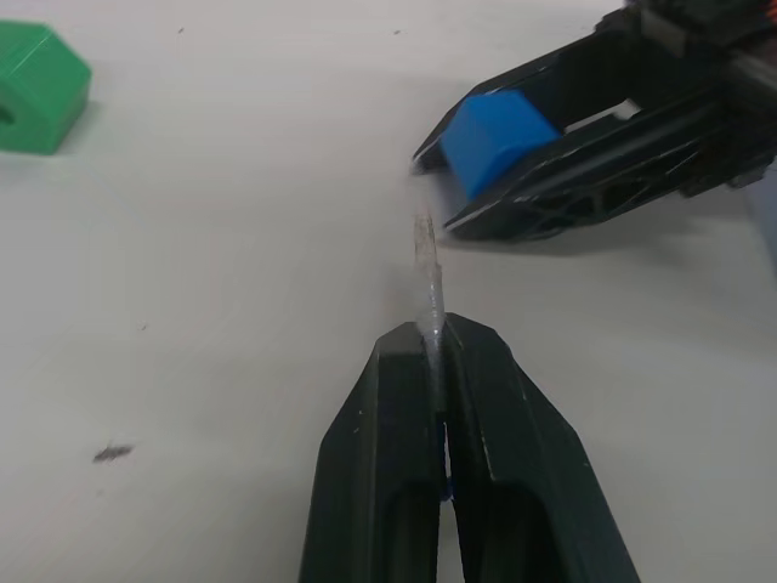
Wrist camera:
The blue block at (494, 128) measures 3cm across.
As far as I can tell, the blue block at (494, 128) is 13cm from the camera.
